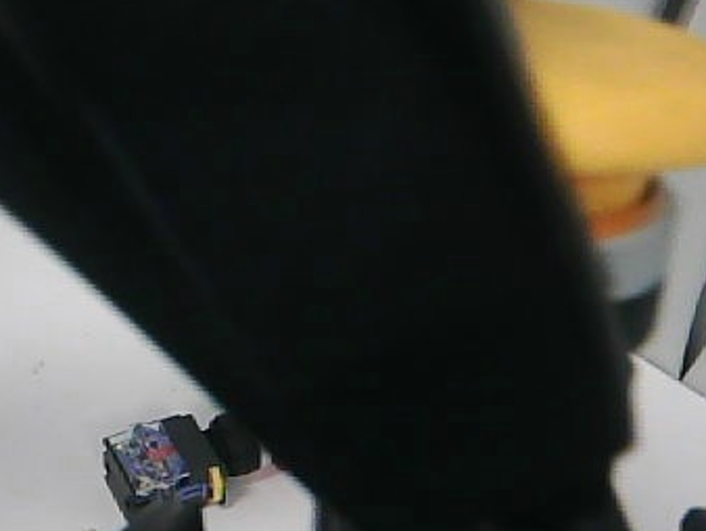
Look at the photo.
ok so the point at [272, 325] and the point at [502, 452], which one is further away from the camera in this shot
the point at [502, 452]
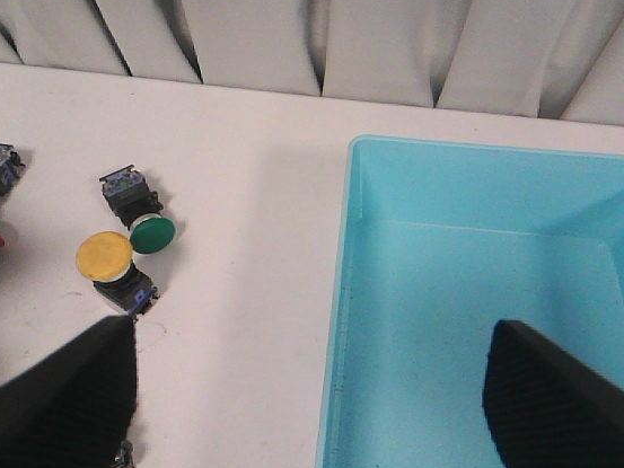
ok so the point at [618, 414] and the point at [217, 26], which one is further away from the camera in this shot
the point at [217, 26]
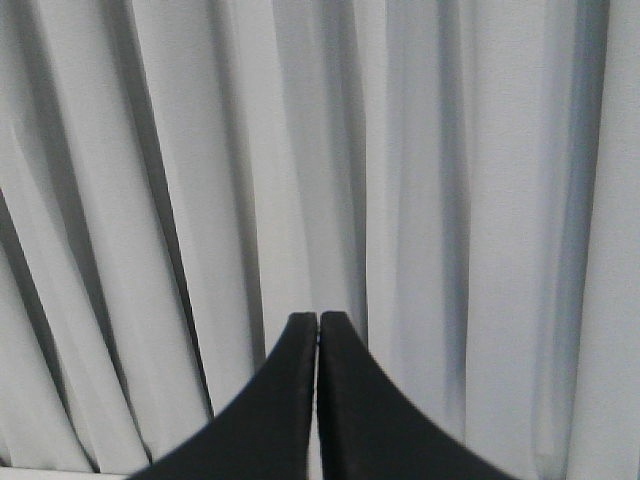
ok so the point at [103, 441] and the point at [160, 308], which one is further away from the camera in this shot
the point at [103, 441]
